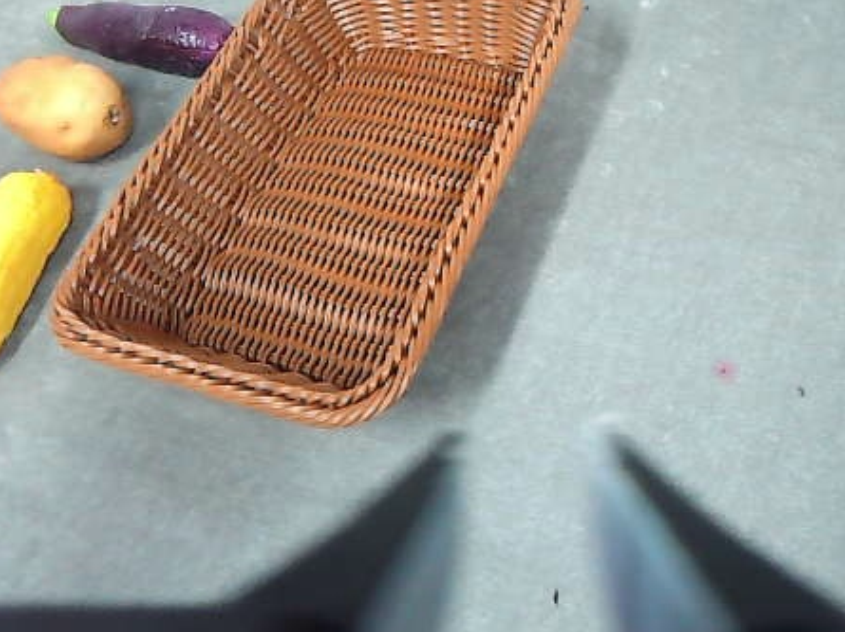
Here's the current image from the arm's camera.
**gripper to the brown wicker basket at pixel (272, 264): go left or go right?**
Left

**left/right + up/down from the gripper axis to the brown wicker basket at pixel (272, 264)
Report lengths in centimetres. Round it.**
15 cm left, 9 cm down

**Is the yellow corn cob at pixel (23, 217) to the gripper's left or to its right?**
Left

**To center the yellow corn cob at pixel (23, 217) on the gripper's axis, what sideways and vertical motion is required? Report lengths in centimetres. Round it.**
28 cm left, 7 cm down

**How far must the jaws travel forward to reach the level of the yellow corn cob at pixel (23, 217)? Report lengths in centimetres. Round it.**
Approximately 34 cm

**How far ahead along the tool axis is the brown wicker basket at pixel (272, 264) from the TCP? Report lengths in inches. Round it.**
Approximately 13 in

